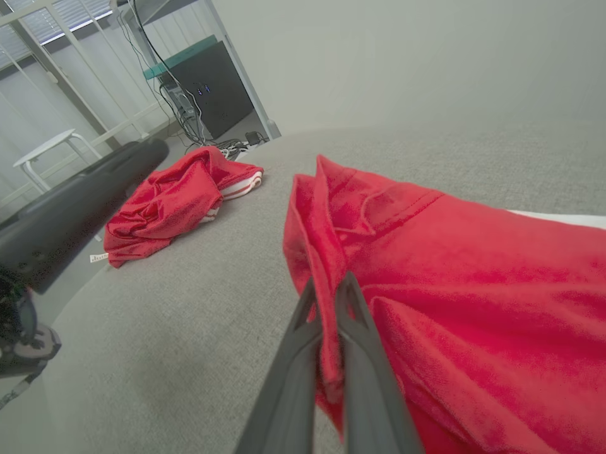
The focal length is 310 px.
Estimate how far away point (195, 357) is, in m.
0.23
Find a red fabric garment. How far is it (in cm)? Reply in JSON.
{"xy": [175, 200], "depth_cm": 34.3}
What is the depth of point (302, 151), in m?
0.44
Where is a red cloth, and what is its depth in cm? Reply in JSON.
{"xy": [519, 291], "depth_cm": 12.3}
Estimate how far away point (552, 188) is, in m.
0.21
